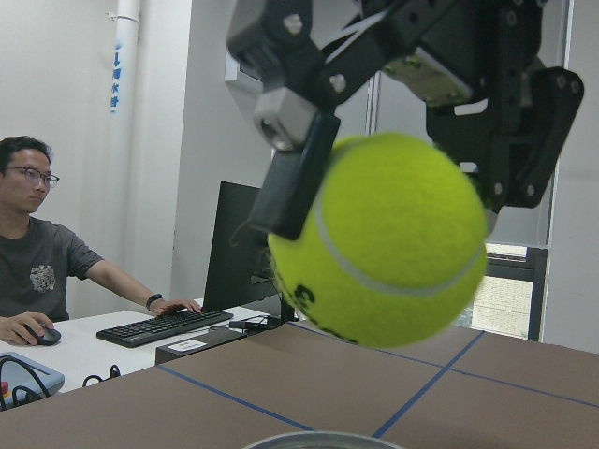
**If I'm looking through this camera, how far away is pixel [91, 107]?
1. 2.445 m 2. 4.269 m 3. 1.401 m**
1

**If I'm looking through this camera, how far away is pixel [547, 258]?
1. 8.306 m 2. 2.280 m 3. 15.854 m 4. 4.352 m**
2

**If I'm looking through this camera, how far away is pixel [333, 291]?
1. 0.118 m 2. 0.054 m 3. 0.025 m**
1

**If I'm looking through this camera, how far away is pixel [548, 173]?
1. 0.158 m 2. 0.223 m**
1

